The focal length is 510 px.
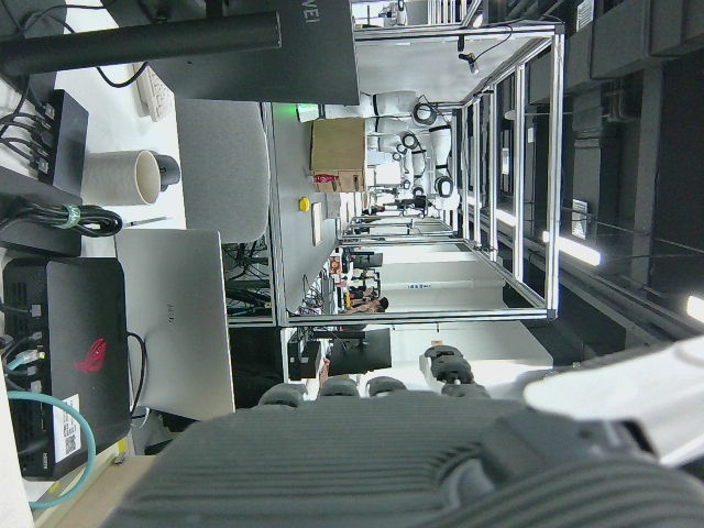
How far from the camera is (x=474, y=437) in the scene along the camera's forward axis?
9.6cm

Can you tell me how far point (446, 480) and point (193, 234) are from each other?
0.81 m

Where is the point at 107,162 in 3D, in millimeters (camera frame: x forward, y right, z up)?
(768, -371, 159)

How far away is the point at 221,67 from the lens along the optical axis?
0.75 metres

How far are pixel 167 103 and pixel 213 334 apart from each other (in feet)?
1.55

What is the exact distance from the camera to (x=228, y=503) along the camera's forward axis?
8.6 centimetres

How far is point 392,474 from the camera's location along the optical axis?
88 millimetres

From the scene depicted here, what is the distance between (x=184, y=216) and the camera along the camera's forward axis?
3.665 feet

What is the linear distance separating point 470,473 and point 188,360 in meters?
0.86

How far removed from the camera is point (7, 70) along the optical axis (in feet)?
2.04

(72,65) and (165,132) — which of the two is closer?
(72,65)

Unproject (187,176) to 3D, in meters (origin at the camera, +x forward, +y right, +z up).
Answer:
(1.213, -0.394, 0.217)

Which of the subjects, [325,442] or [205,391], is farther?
[205,391]

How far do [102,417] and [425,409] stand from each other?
2.451ft

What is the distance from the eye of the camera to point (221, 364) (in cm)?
86.9

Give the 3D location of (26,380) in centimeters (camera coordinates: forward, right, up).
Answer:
(63.8, -41.0, -14.1)

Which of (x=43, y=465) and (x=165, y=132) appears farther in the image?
(x=165, y=132)

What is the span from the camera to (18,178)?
0.61 metres

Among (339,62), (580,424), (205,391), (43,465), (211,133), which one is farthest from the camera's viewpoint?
(211,133)

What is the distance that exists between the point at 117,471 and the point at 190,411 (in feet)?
0.51

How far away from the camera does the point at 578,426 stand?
87mm

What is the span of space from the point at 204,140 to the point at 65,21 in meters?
0.46

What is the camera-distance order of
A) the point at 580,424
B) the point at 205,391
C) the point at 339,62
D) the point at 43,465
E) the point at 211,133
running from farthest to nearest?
the point at 211,133 > the point at 205,391 > the point at 339,62 > the point at 43,465 > the point at 580,424
